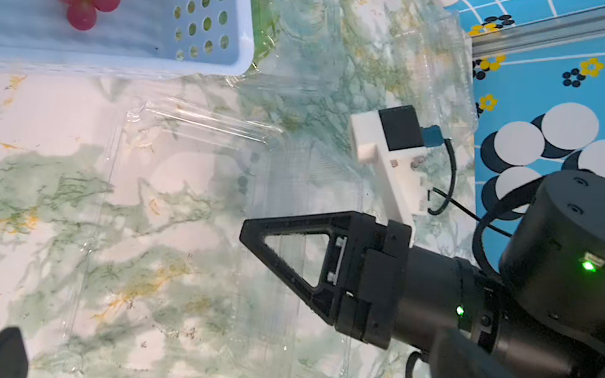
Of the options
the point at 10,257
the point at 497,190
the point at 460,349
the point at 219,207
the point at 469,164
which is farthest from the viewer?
the point at 497,190

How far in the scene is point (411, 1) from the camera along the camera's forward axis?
25.87 inches

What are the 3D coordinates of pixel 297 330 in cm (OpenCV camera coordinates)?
(-1.0, 12.1, 42.7)

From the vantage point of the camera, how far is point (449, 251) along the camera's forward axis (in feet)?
2.406

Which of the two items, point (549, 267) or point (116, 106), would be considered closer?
point (549, 267)

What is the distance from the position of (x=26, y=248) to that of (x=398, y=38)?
1.785 feet

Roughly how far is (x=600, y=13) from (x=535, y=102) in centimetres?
17.0

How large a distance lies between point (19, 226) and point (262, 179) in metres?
0.210

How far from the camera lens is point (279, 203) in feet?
1.330

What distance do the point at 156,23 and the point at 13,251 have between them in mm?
175

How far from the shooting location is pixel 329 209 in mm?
470

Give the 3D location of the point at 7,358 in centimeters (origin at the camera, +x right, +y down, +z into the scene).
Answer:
(-6.4, 3.4, 8.6)

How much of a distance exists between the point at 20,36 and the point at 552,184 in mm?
303

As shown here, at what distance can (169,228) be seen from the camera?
0.305 meters

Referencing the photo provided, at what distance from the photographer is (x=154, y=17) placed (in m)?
0.283

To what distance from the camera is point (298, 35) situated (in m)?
0.428

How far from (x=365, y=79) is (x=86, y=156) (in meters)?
0.379

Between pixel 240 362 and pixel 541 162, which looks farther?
pixel 541 162

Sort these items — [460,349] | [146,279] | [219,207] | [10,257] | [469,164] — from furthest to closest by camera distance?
[469,164] → [219,207] → [146,279] → [10,257] → [460,349]

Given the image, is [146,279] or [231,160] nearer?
[146,279]

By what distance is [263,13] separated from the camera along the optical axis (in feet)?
1.259

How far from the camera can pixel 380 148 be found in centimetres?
29.6

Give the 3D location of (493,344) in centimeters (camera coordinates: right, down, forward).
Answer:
(9.9, 7.6, 26.9)
